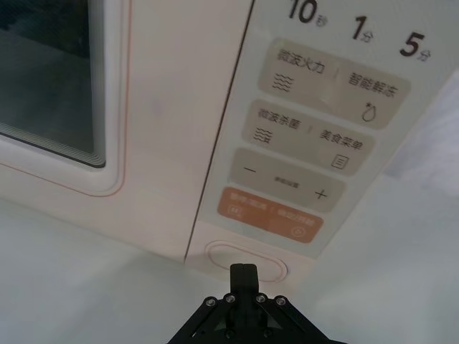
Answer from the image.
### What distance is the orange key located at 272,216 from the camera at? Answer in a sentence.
The image puts the orange key located at 272,216 at a depth of 161 mm.

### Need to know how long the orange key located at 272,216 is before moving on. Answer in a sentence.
The span of the orange key located at 272,216 along its longest direction is 58 mm.

